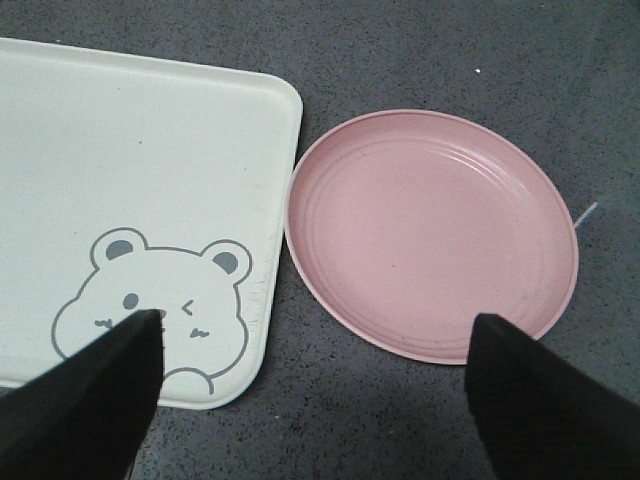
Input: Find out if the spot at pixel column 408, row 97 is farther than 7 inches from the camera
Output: Yes
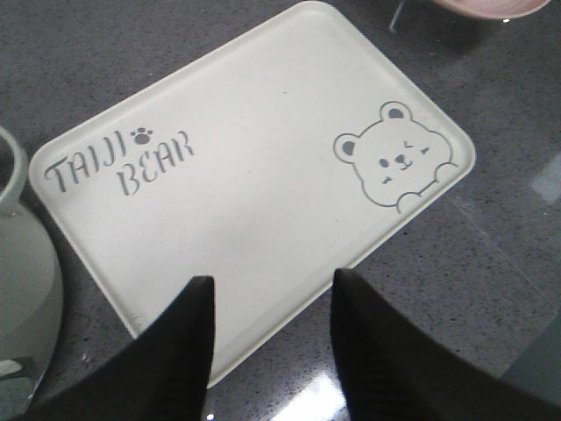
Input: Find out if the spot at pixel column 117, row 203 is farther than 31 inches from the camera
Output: No
